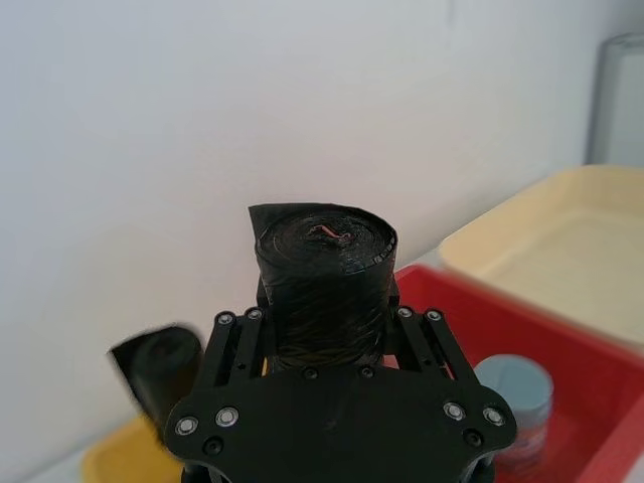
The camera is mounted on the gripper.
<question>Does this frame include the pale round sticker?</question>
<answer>no</answer>
<question>Can you see the garbage bag?</question>
<answer>yes</answer>
